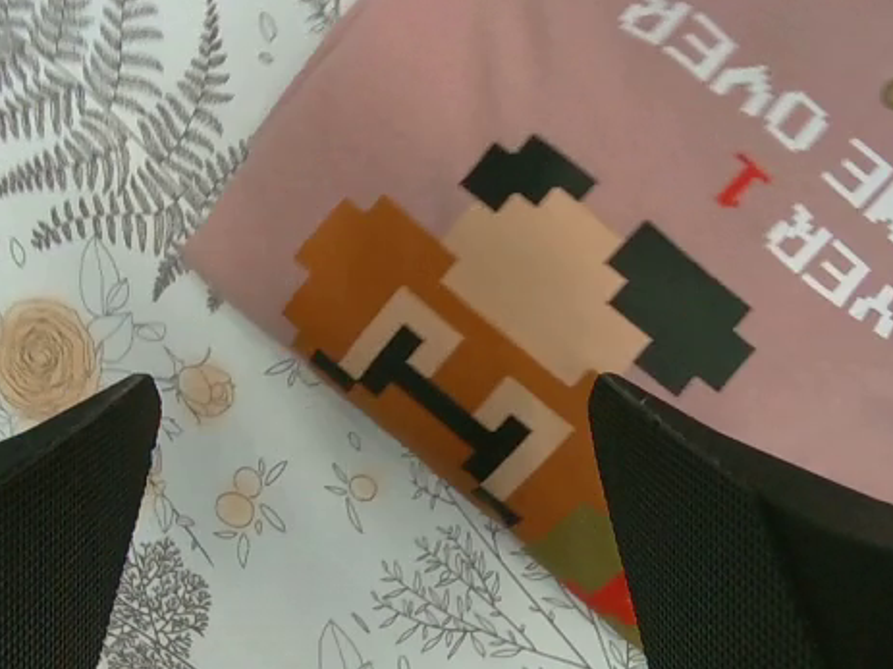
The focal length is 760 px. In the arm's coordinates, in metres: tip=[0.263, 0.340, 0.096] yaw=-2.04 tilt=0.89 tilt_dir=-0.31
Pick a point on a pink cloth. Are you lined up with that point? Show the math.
Pink cloth: pixel (668, 0)
Where the gripper would land if lowered straight down: (406, 370)
Gap right in the picture ≈ 0.063 m
Gap up in the picture ≈ 0.090 m
Picture right, in the arm's axes = (cos(yaw), sin(yaw)) = (cos(-2.04), sin(-2.04)) = (-0.452, -0.892)
Picture up, in the arm's axes = (-sin(yaw), cos(yaw)) = (0.892, -0.452)
Move = gap right · picture right + gap up · picture up = 0.063 · (-0.452, -0.892) + 0.090 · (0.892, -0.452) = (0.052, -0.097) m
Target = tip + move = (0.263, 0.340) + (0.052, -0.097) = (0.315, 0.243) m
Length of the move = √(0.052² + (-0.097)²) = 0.110 m
Lined up (within 0.02 m)? 0.110 ≥ 0.02, so no
